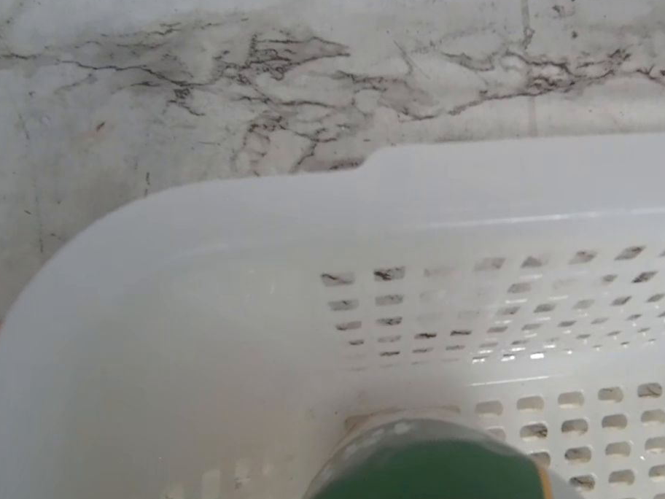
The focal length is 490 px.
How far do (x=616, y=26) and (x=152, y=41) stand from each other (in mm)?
194

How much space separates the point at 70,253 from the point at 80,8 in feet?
0.56

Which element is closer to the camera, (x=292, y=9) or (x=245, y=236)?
(x=245, y=236)

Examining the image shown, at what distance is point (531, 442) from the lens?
0.541 ft

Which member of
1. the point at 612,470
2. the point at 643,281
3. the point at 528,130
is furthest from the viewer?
the point at 528,130

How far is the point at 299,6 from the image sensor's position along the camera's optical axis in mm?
214

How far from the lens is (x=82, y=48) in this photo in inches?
8.54

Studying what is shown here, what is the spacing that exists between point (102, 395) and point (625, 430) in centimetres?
16.8

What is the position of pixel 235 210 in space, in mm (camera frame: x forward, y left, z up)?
(87, 15, 6)

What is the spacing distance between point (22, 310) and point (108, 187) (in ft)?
0.42

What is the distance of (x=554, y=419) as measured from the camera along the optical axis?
0.17m

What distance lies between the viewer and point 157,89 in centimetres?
21.1

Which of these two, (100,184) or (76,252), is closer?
(76,252)

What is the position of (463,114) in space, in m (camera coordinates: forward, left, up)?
(0.198, -0.055, 0.052)

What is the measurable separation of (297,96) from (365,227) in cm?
13.3

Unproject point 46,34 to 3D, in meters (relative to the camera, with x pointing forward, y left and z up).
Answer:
(0.219, 0.106, 0.076)

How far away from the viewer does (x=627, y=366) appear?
16.6cm

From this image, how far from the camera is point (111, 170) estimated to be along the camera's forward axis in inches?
8.09

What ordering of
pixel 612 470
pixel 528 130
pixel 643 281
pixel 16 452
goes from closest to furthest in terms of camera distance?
pixel 16 452 → pixel 643 281 → pixel 612 470 → pixel 528 130

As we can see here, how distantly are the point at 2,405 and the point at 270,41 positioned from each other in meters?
0.17

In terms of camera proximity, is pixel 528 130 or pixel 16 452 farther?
pixel 528 130

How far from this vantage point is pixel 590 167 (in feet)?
0.28

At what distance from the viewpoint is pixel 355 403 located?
6.75 inches
